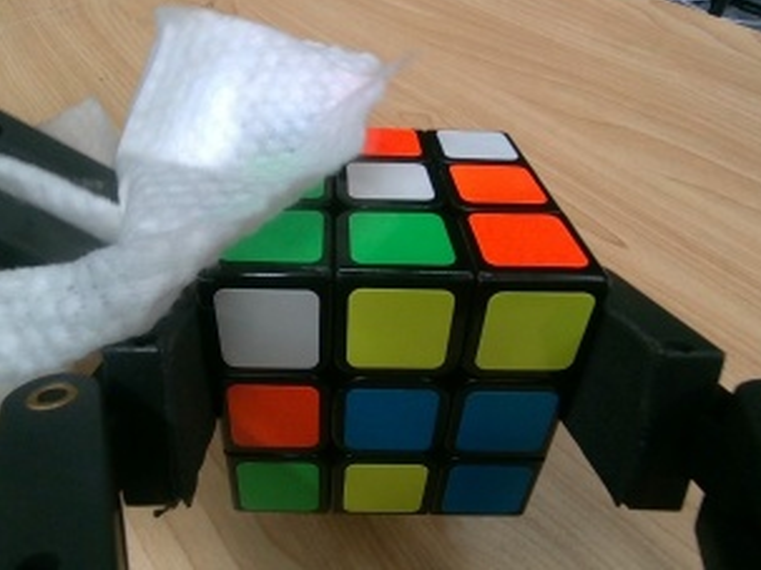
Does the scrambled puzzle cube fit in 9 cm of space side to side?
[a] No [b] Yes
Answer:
[b]
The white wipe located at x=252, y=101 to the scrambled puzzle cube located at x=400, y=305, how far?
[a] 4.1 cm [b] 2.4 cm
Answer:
[a]
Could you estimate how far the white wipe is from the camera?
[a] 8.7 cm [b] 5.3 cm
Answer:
[a]
